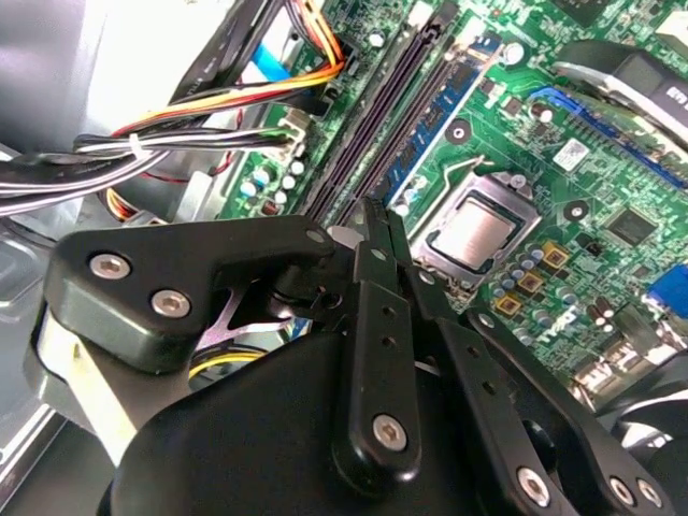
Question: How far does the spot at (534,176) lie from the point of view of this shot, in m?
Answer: 0.208 m.

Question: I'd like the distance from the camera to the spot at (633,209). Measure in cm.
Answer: The spot at (633,209) sits about 21.2 cm away.

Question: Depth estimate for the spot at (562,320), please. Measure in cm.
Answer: Roughly 25.1 cm.

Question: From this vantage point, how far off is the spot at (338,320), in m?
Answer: It's 0.104 m away.

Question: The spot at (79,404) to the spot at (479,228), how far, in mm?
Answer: That's roughly 187 mm.

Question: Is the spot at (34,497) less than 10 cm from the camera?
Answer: no

